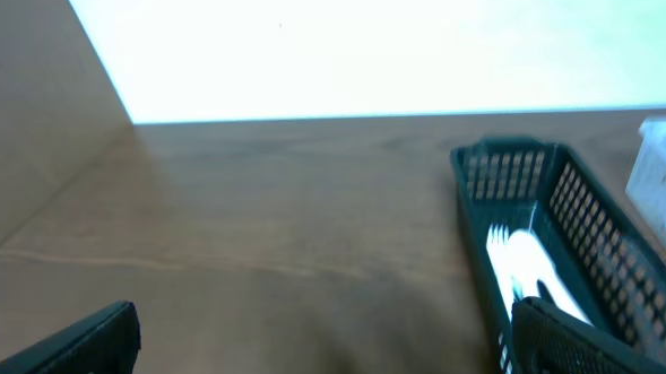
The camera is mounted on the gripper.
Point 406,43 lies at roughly 22.6 inches from the camera.
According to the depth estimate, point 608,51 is 21.3 inches from the camera.
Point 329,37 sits 23.0 inches from the camera.
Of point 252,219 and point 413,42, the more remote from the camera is point 413,42.
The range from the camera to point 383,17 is 21.8 inches.
